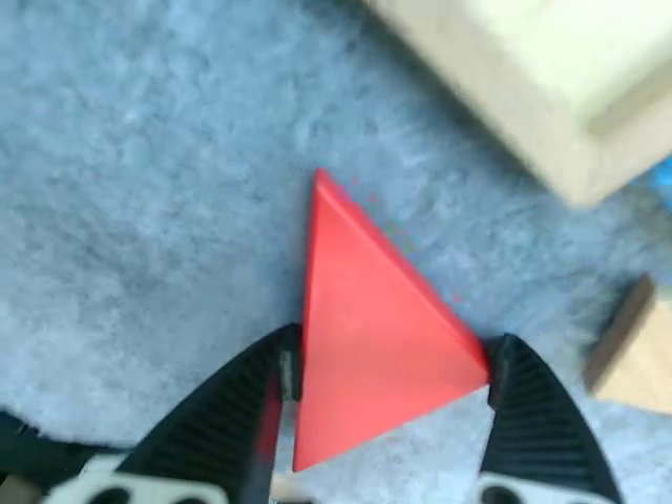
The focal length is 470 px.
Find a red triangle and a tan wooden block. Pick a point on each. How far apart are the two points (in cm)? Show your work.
Red triangle: pixel (391, 356), depth ≈ 10.5 cm
Tan wooden block: pixel (628, 370), depth ≈ 10.5 cm
Difference across the image ≈ 5.2 cm
Depth difference = 10.5 - 10.5 = 0.0 cm
Straight-line distance = √(difference across the image² + depth difference²) = √(5.2² + 0.0²) = 5.2 cm
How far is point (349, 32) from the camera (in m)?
0.077
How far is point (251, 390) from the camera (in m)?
0.096
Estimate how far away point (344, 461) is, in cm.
14.9
